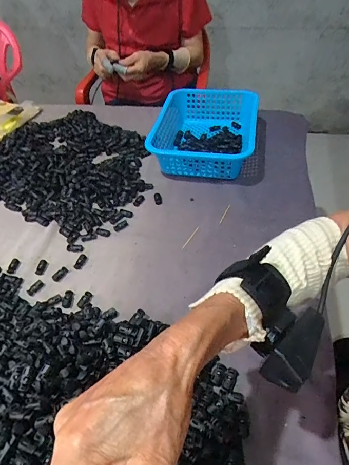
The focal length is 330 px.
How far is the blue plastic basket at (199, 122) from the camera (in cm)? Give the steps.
Edges: (145, 140), (256, 140)
Physical size ~ 25.7 cm
Size in pixels = 256 - 145 = 111 px
Distance = focal length * physical size / size in pixels = 330 * 25.7 / 111 = 76.4 cm
